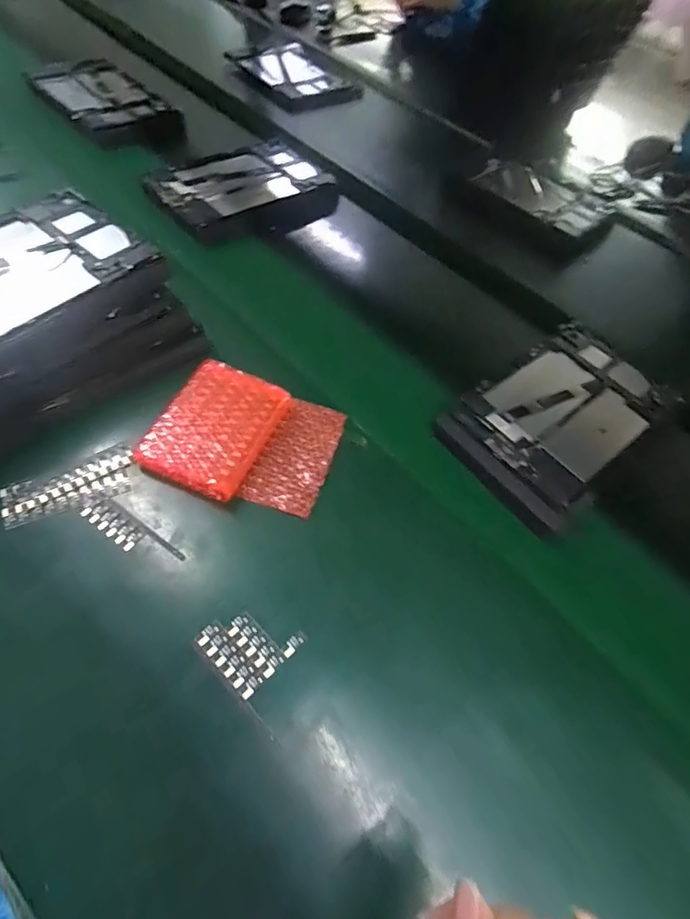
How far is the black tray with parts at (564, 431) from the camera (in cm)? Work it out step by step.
Edges: (485, 486), (616, 355)
Physical size ≈ 19.3 cm
Size in the image = √((616 - 485)² + (486 - 355)²) = 185 px
Focal length ≈ 490 px
Distance = focal length × physical size / size in the image = 490 × 19.3 / 185 = 51.1 cm
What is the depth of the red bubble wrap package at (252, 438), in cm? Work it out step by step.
Edges: (157, 418), (322, 488)
Physical size ≈ 16.3 cm
Size in the image = √((322 - 157)² + (488 - 418)²) = 179 px
Distance = focal length × physical size / size in the image = 490 × 16.3 / 179 = 44.6 cm
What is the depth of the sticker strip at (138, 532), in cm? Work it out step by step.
Edges: (98, 499), (181, 561)
Physical size ≈ 8.5 cm
Size in the image = √((181 - 98)² + (561 - 499)²) = 104 px
Distance = focal length × physical size / size in the image = 490 × 8.5 / 104 = 40.0 cm
